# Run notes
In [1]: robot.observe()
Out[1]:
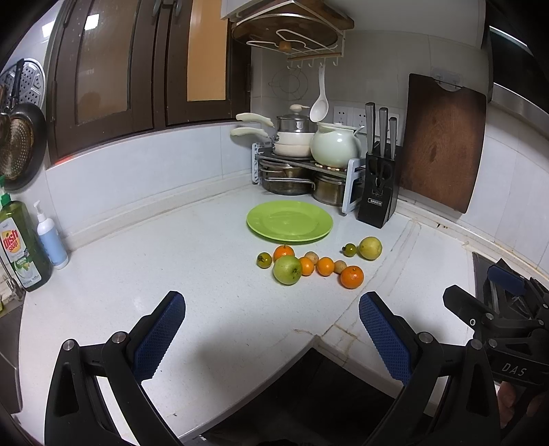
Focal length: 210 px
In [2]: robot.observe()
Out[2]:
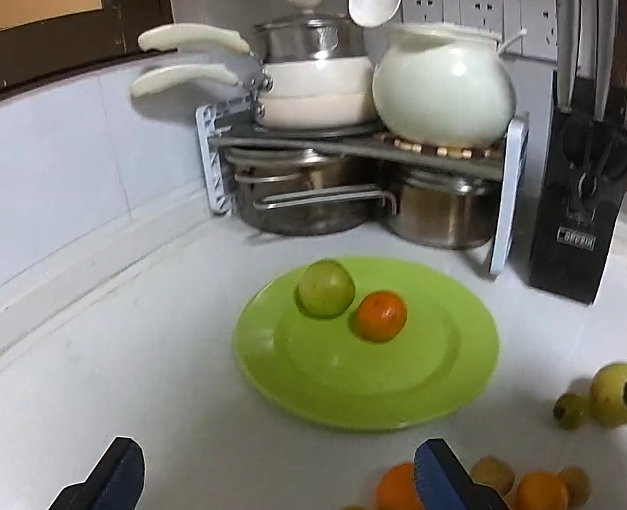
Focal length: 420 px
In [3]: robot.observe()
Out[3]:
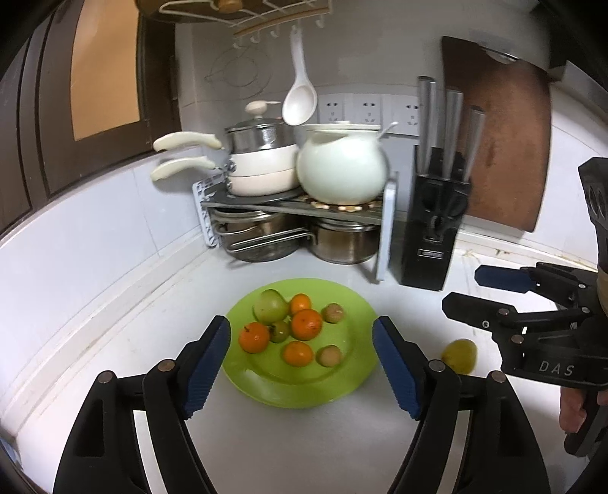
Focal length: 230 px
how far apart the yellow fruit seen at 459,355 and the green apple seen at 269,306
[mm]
255

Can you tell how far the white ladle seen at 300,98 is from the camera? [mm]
372

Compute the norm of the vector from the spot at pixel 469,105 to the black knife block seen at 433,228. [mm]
283

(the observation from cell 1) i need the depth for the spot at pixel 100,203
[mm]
460

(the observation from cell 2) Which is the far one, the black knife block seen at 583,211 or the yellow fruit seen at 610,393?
black knife block

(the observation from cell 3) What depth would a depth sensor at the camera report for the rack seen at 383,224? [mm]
325

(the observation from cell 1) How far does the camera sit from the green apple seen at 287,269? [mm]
345

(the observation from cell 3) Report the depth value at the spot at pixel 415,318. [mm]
323

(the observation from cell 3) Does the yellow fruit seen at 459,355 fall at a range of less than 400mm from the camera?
Yes

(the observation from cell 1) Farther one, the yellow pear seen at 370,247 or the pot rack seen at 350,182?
pot rack

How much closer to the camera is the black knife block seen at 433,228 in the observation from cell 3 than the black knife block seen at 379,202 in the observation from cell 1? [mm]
205

